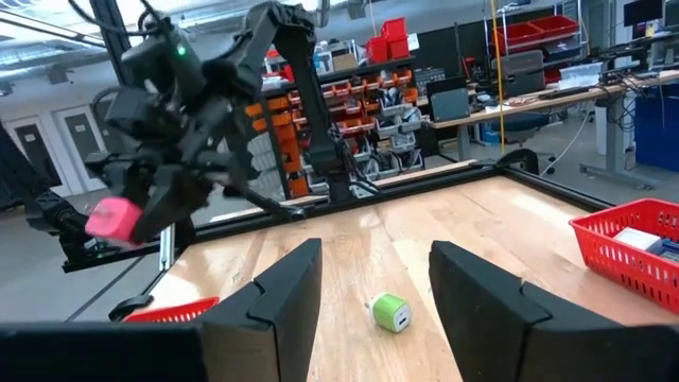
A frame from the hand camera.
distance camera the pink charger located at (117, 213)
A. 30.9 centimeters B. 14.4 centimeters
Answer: A
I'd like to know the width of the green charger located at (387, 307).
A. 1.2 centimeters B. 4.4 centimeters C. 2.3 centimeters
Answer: B
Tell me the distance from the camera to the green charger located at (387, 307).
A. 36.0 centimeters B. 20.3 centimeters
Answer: A
